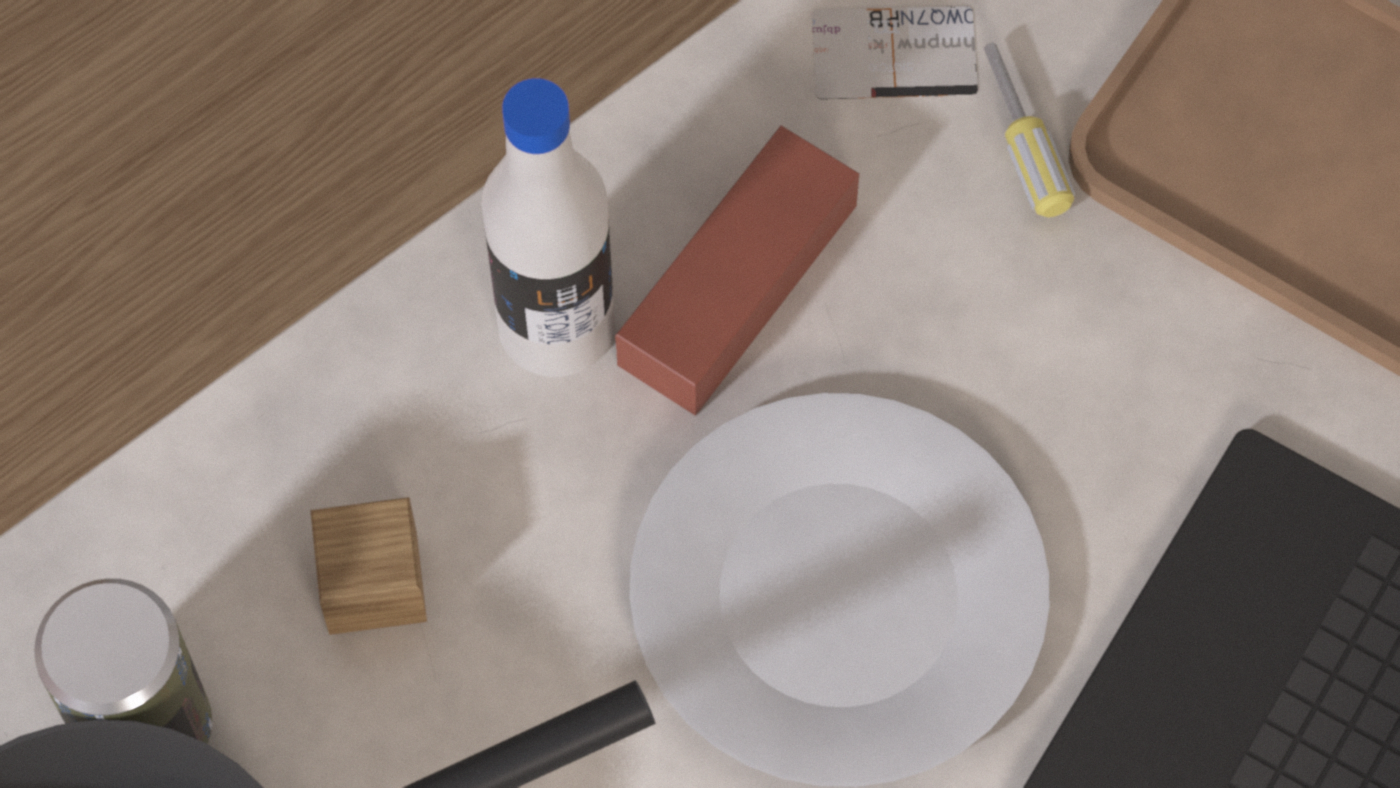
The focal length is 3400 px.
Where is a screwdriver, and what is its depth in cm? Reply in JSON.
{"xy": [1032, 149], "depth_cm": 176.5}
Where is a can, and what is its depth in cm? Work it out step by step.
Position in the image: (120, 659)
Opposite edges: (35, 643), (194, 665)
Apparent size = sqrt((194 - 35)^2 + (665 - 643)^2) = 161 px
Physical size: about 7.4 cm
Distance from the camera = focal length * physical size / apparent size = 3400 * 7.4 / 161 = 156.3 cm
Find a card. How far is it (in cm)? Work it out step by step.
Position in the image: (894, 52)
Opposite edges: (814, 54), (974, 50)
Apparent size = sqrt((974 - 814)^2 + (54 - 50)^2) = 160 px
Physical size: about 8.5 cm
Distance from the camera = focal length * physical size / apparent size = 3400 * 8.5 / 160 = 180.6 cm
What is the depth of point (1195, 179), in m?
1.778
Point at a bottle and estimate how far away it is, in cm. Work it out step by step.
Position in the image: (548, 239)
Opposite edges: (485, 235), (608, 219)
Apparent size = sqrt((608 - 485)^2 + (235 - 219)^2) = 124 px
Physical size: about 5.9 cm
Distance from the camera = focal length * physical size / apparent size = 3400 * 5.9 / 124 = 161.8 cm
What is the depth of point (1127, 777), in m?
1.638
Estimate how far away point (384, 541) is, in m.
1.648
